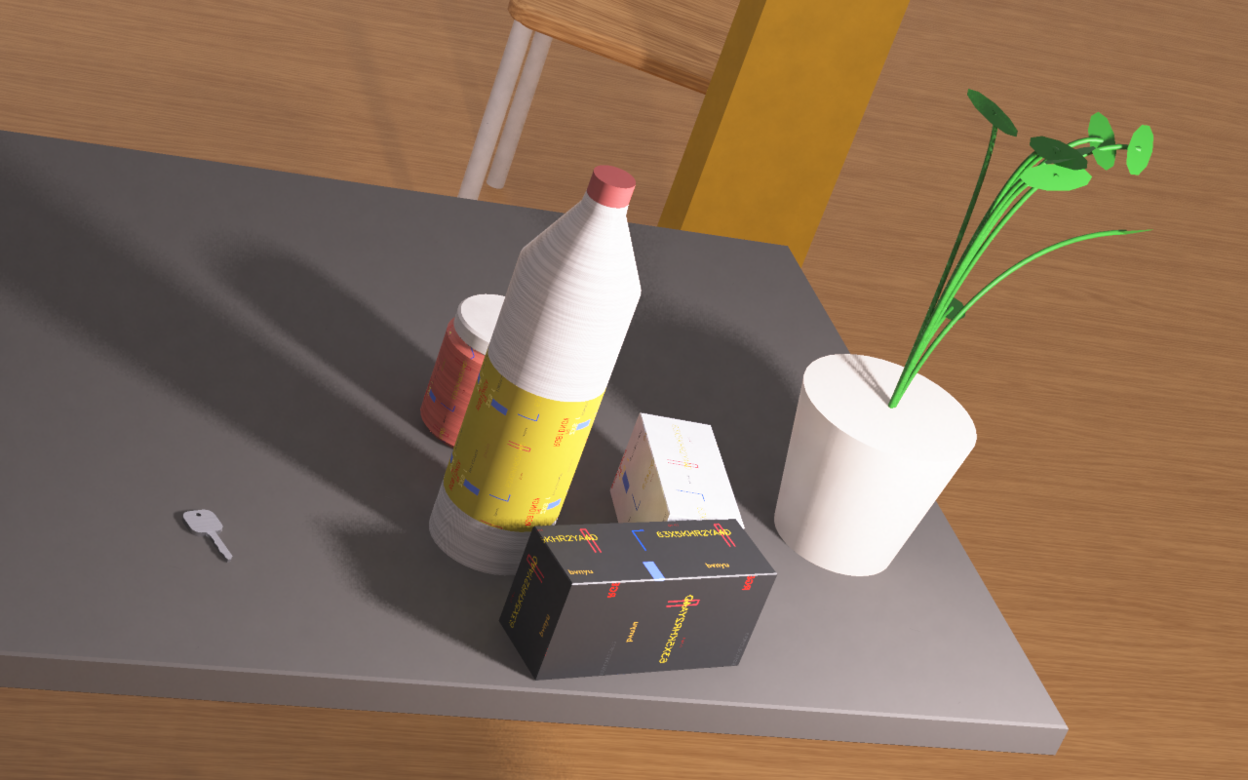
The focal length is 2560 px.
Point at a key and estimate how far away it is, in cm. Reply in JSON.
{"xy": [207, 528], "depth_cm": 177.9}
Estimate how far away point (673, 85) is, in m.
4.501
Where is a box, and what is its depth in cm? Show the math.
Position in the image: (636, 598)
Endpoints: (505, 604), (768, 594)
Size in the image = sqrt((768 - 505)^2 + (604 - 594)^2) = 263 px
Real size ≈ 18.7 cm
Depth = focal length * real size / size in the image = 2560 * 18.7 / 263 = 182.0 cm
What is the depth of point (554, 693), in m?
1.757
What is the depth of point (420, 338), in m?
2.089
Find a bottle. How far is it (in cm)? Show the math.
Position in the image: (540, 380)
Endpoints: (488, 348), (605, 389)
Size in the image = sqrt((605 - 488)^2 + (389 - 348)^2) = 124 px
Real size ≈ 8.6 cm
Depth = focal length * real size / size in the image = 2560 * 8.6 / 124 = 177.5 cm
